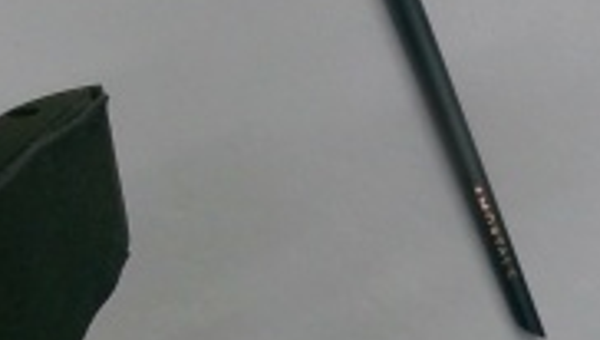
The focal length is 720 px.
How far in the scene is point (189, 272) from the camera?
164 millimetres

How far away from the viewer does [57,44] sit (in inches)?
7.20

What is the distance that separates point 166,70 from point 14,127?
9.6cm

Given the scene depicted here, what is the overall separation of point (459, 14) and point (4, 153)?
14.1 cm

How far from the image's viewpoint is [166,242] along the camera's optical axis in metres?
0.17

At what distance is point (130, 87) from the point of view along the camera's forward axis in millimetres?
180

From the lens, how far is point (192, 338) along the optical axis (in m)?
0.16

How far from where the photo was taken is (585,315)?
165 mm

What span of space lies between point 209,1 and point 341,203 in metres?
0.06

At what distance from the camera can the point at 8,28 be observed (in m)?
0.18

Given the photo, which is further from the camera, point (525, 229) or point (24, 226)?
point (525, 229)

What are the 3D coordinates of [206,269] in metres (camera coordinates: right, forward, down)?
(-0.021, 0.164, 0.022)

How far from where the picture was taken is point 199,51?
18.4cm

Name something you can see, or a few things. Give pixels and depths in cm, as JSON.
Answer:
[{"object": "pencil", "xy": [443, 94], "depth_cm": 18.1}]

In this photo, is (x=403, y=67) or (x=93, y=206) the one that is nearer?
(x=93, y=206)

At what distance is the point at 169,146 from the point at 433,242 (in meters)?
0.07

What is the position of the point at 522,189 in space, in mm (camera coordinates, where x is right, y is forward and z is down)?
(56, 176, 5)

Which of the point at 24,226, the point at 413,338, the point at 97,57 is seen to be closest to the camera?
the point at 24,226
